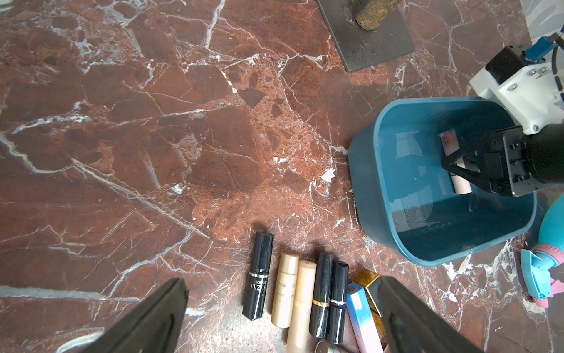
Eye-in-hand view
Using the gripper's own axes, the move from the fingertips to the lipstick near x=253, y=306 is 2.6 cm left, 10.4 cm down and 5.4 cm forward.
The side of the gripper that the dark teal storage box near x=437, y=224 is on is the right.
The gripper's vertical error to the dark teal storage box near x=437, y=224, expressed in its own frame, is 9.9 cm down.
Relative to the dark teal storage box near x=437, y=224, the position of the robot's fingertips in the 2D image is lower.
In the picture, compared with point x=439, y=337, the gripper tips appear higher.
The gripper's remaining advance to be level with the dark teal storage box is 16.0 cm.
